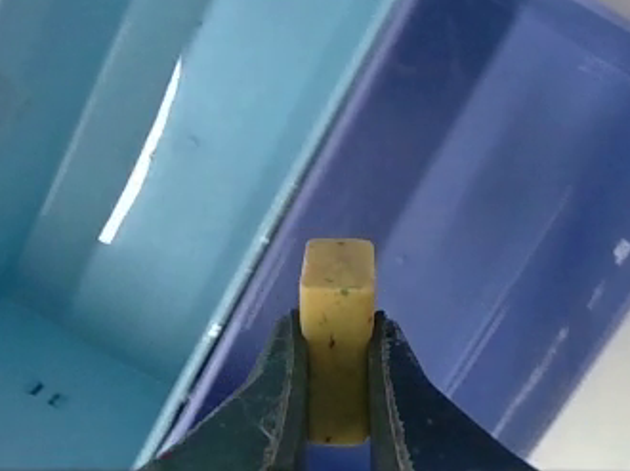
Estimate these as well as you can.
Tell me if the yellow block seen at column 336, row 328 would slide into a 0.023 meters opening without touching the sides. Write 1 for yes and 0 for no. 1
Report the longest visible dimension of the yellow block seen at column 336, row 328. Reply in plain English. 0.038 meters or so.
please estimate depth for the purple bin seen at column 564, row 212
Reply in plain English. The camera is 0.218 meters from the purple bin seen at column 564, row 212.
